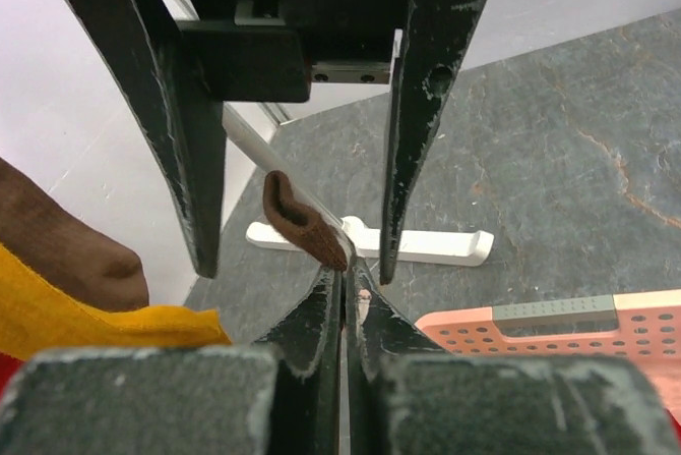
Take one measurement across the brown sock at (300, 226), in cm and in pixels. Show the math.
Actual size ≈ 1.3 cm
Edge pixels: (287, 239), (318, 211)
Size in pixels = sqrt((318 - 287)^2 + (239 - 211)^2) = 42 px
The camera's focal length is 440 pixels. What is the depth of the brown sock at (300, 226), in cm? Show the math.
Depth = focal length * actual size / size in pixels = 440 * 1.3 / 42 = 13.6 cm
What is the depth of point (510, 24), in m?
0.654
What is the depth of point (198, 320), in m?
0.242
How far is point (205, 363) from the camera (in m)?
0.033
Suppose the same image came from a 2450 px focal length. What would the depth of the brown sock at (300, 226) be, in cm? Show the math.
Depth = focal length * actual size / size in pixels = 2450 * 1.3 / 42 = 75.8 cm
